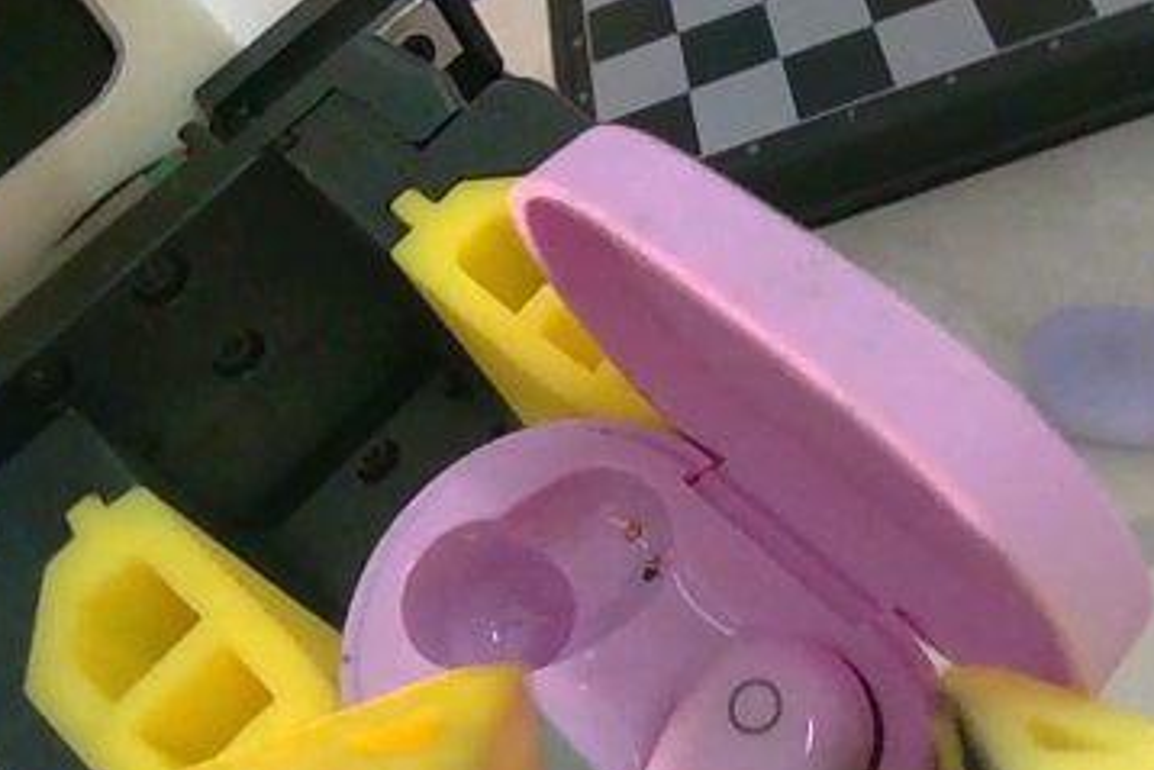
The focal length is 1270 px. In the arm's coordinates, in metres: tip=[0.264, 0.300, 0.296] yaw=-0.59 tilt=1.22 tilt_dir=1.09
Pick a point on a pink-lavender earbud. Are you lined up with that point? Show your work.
Pink-lavender earbud: pixel (762, 765)
Where the gripper would land, going straight down: (738, 740)
Gap right in the image ≈ 0.001 m
Gap up in the image ≈ -0.002 m
Image right, in the arm's axes = (cos(yaw), sin(yaw)) = (cos(-0.59), sin(-0.59)) = (0.831, -0.556)
Image up, in the arm's axes = (-sin(yaw), cos(yaw)) = (0.556, 0.831)
Move = gap right * image right + gap up * image up = 0.001 * (0.831, -0.556) + (-0.002) * (0.556, 0.831) = (0.000, -0.002) m
New position = tip + move = (0.264, 0.300) + (0.000, -0.002) = (0.264, 0.298) m
Length of the move = sqrt(0.000^2 + (-0.002)^2) = 0.002 m
Lined up (within 0.02 m)? 0.002 < 0.02, so yes
